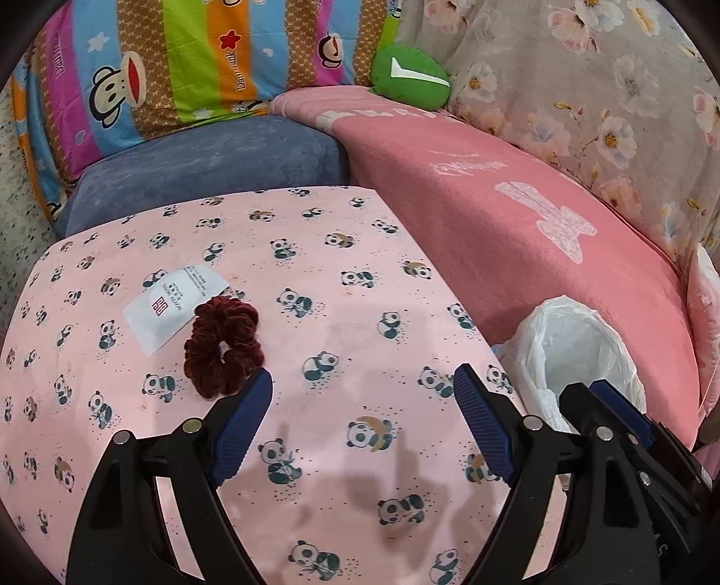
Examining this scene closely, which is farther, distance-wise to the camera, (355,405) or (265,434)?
(355,405)

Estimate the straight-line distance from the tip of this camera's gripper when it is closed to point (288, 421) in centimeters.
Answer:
10.2

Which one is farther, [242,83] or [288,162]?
[242,83]

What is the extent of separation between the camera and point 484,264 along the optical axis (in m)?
0.44

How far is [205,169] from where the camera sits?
0.47 metres

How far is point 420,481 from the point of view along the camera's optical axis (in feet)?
0.56

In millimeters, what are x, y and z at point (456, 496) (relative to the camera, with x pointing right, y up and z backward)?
(74, -158, -163)

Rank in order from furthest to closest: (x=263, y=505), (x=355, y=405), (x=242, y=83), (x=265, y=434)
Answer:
(x=242, y=83), (x=355, y=405), (x=265, y=434), (x=263, y=505)

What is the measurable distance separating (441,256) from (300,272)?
315 millimetres

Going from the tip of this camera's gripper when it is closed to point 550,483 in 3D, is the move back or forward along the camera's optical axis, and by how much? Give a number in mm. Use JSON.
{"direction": "back", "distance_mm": 86}

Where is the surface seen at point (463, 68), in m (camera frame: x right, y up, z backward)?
(0.426, 0.931, -0.811)

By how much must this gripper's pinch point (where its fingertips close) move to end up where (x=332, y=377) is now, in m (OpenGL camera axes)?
(-0.023, -0.036, -0.090)

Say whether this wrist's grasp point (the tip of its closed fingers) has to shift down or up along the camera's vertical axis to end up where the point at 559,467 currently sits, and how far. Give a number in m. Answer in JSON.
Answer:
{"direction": "down", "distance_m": 0.019}

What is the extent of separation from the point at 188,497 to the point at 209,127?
0.95m

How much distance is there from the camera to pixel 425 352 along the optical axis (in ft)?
0.82

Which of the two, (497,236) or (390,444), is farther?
(497,236)

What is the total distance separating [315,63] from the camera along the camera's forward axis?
733 millimetres

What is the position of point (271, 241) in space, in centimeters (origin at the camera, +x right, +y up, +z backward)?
(-10.9, 6.2, -32.1)

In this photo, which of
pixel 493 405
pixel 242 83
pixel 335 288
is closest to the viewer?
pixel 493 405

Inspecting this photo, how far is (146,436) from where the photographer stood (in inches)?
5.89

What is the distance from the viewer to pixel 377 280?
0.30 meters

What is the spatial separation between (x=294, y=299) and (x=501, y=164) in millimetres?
633

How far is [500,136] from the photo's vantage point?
2.944 ft

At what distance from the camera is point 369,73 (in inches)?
35.78

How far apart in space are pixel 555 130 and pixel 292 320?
3.471 ft

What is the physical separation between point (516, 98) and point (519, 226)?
783 mm

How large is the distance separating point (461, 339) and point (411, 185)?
355 millimetres
